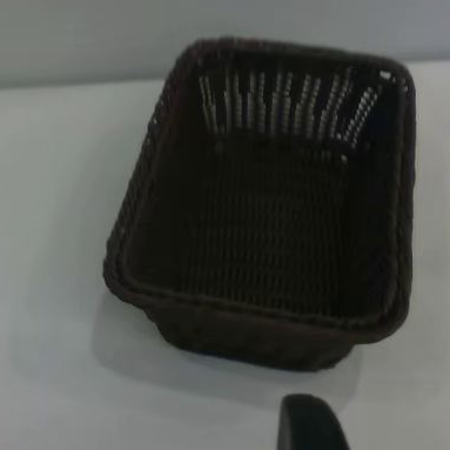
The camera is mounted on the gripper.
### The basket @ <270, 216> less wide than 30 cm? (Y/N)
Y.

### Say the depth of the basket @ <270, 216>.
I'd estimate 0.614 m.

